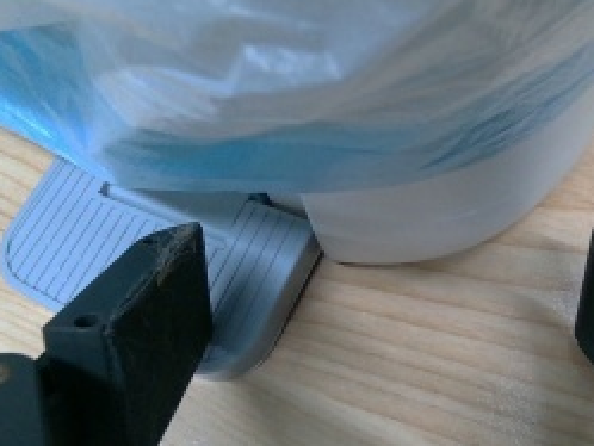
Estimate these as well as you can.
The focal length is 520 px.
Report the point-to-point distance between the grey ribbed pedal at <84, 237> and the point at <351, 203>. Use cm.
Answer:
roughly 6.4 centimetres
Report the point-to-point distance between the point at <32, 172> and the point at <39, 127>. Use cm.
Answer:
roughly 6.9 centimetres
Report the point-to-point distance between the point at <311, 244> and the point at <1, 160>. Use cm.
Answer:
roughly 10.5 centimetres
Report the point-to-point distance between the point at <506, 261> and the point at <552, 318>. Use cm.
Answer:
roughly 1.6 centimetres
Estimate the distance from the camera to the grey ribbed pedal at <84, 237>. Use cm.
Answer:
roughly 11.9 centimetres
